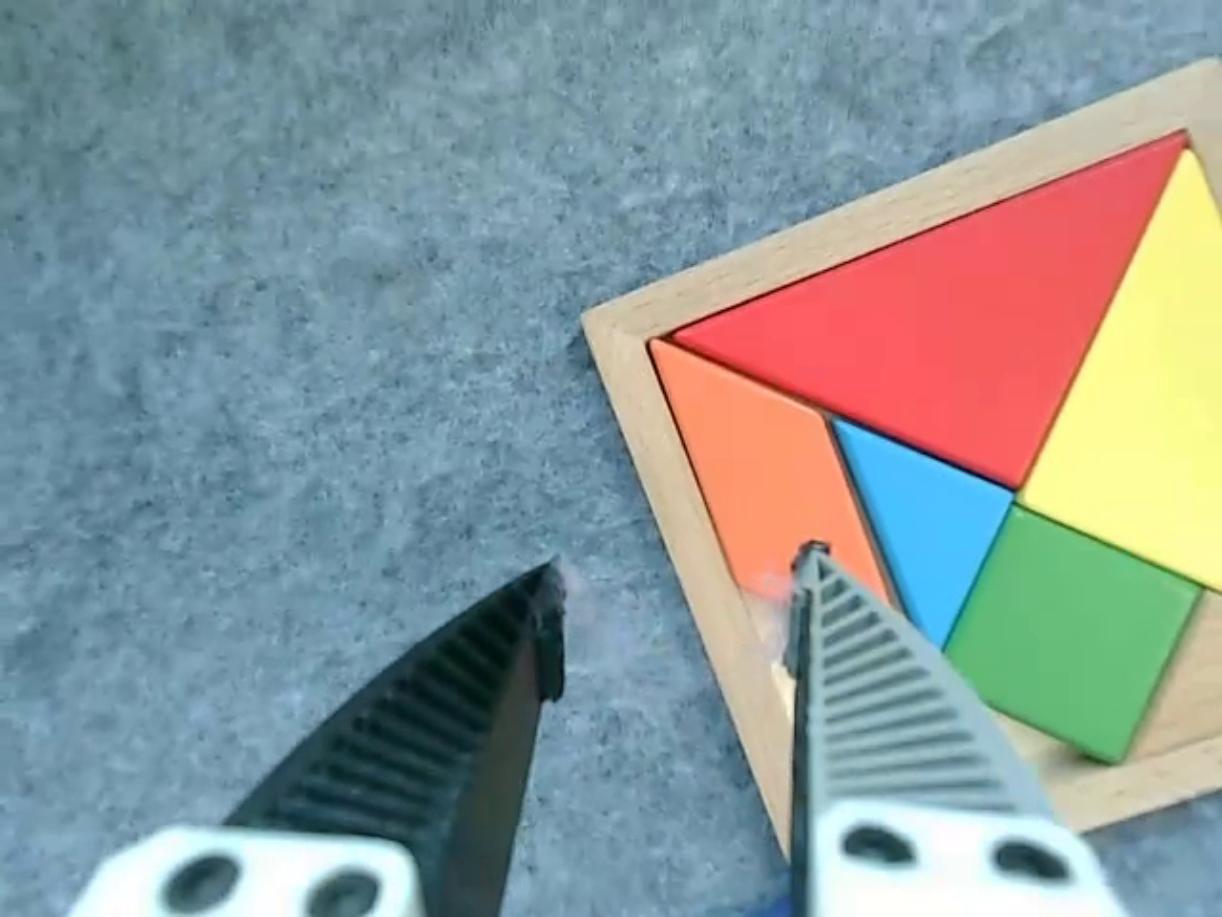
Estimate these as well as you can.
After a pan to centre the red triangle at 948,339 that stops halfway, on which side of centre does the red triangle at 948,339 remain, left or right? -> right
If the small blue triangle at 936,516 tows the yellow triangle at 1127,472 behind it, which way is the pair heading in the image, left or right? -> left
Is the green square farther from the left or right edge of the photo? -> left
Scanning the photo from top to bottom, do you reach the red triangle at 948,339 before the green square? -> yes
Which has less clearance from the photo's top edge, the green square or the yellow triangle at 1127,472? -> the yellow triangle
